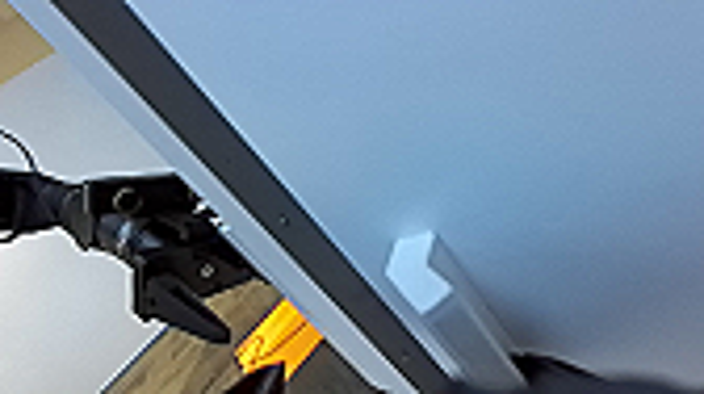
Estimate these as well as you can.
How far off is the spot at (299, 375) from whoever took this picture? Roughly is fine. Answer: ~177 centimeters.
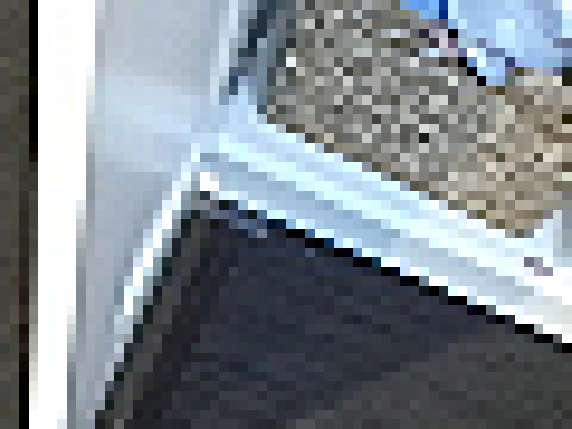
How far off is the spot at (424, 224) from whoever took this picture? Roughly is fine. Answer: ~88 centimeters.
